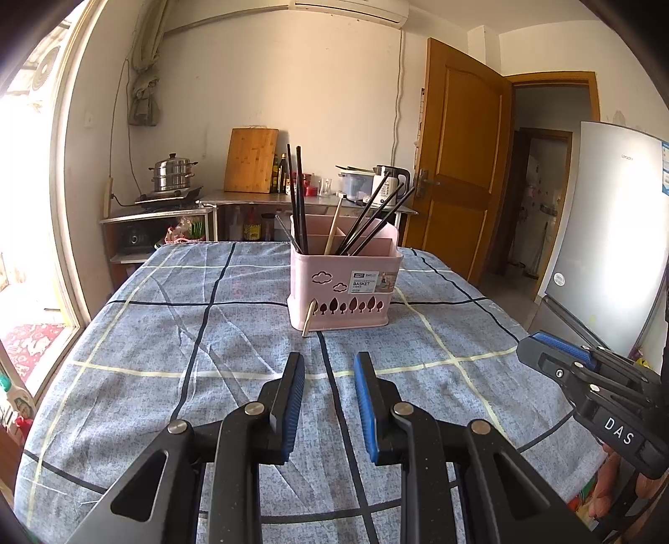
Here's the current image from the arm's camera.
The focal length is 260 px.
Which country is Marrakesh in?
Morocco
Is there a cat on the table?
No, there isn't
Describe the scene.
A table covered with a checked cloth stands in a home kitchen, with a holder of chopsticks on top. Behind it is a counter with a pot, a cutting board and bottles, beside an open wooden door and a fridge. Black gripper jaws with blue inner pads reach in from the bottom.
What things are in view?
Table, utensil holder, chopsticks, pot, cutting board, door, fridge
Please report how much more distance separates the camera from point (541,293) than from the pink basket located at (343,289).
approx. 185.1 cm
